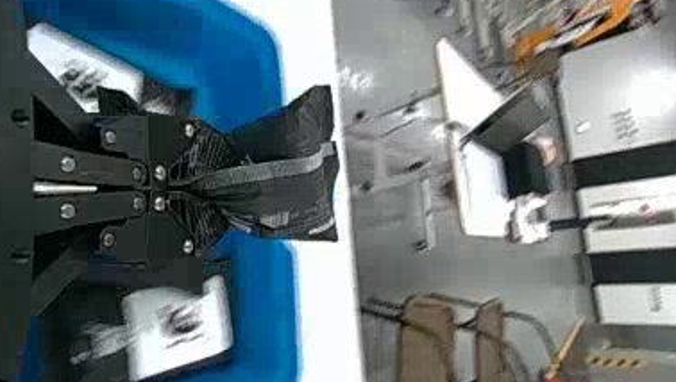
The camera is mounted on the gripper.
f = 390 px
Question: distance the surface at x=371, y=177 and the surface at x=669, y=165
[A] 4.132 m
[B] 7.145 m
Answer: [B]

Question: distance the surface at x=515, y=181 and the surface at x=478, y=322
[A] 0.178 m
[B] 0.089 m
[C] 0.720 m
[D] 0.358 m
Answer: [C]

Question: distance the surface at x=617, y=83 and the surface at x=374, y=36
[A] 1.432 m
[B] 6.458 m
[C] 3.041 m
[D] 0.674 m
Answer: [B]

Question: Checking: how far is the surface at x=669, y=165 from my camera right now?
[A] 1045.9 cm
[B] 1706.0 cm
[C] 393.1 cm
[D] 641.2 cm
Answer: [D]

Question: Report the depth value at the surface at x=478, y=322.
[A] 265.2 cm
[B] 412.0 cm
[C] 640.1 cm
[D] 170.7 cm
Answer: [D]

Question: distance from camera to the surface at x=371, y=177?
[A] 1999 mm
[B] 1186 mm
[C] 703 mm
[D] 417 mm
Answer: [A]

